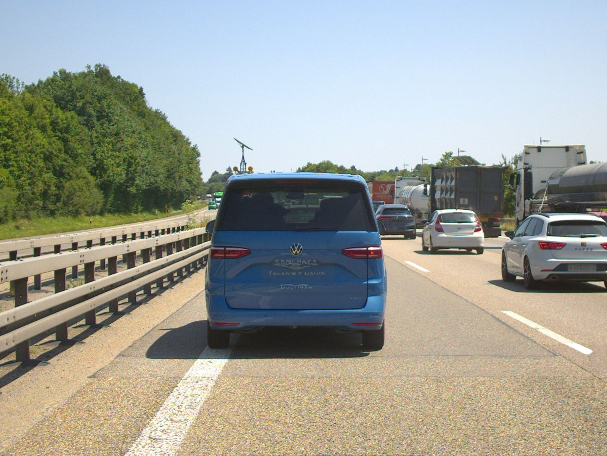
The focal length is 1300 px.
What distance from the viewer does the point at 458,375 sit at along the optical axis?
11.8 m

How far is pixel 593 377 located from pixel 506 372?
0.82 metres

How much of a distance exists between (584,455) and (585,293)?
15.3m

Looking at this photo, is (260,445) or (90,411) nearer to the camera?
(260,445)

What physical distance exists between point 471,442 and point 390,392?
2.31 meters

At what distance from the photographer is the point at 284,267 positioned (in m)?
12.8

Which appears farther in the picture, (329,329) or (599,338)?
(599,338)

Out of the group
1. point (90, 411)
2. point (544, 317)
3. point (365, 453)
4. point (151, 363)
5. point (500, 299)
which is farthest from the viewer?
point (500, 299)

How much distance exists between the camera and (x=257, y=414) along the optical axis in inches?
376

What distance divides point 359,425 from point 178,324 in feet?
25.8

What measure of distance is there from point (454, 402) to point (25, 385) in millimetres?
3683

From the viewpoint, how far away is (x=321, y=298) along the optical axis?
1281cm

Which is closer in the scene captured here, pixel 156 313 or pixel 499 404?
pixel 499 404

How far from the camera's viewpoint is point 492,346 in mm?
14213

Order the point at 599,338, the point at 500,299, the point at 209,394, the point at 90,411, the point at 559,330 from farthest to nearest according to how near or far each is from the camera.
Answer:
1. the point at 500,299
2. the point at 559,330
3. the point at 599,338
4. the point at 209,394
5. the point at 90,411

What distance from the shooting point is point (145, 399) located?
1033 cm

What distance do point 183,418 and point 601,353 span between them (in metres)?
5.78

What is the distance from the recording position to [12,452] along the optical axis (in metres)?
8.09

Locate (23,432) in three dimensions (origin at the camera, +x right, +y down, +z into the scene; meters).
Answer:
(-1.89, 1.37, 8.80)

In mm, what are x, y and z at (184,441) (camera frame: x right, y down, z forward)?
(-776, 1383, 8503)

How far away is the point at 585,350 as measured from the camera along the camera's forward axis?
13772 millimetres

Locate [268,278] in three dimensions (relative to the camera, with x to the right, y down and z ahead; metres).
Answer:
(-0.35, 0.50, 12.87)

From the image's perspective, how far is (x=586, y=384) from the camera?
11.2m
